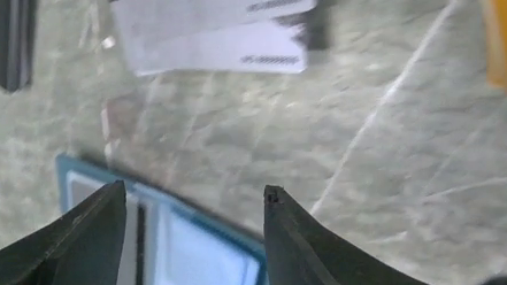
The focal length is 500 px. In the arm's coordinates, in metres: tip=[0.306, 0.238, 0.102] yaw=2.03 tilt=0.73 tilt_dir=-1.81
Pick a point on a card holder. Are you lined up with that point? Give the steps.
Card holder: pixel (208, 283)
Going straight down, the gripper lands at: (317, 102)
Offset right in the picture ≈ -0.049 m
Offset up in the picture ≈ -0.117 m
Picture right, in the arm's axes = (cos(yaw), sin(yaw)) = (cos(2.03), sin(2.03)) = (-0.443, 0.896)
Picture up, in the arm's axes = (-sin(yaw), cos(yaw)) = (-0.896, -0.443)
Move = offset right × picture right + offset up × picture up = -0.049 × (-0.443, 0.896) + (-0.117) × (-0.896, -0.443) = (0.127, 0.008) m
New position = tip + move = (0.306, 0.238) + (0.127, 0.008) = (0.433, 0.246) m
Distance to move = √(0.127² + 0.008²) = 0.127 m
Lined up (within 0.02 m)? 0.127 ≥ 0.02, so no
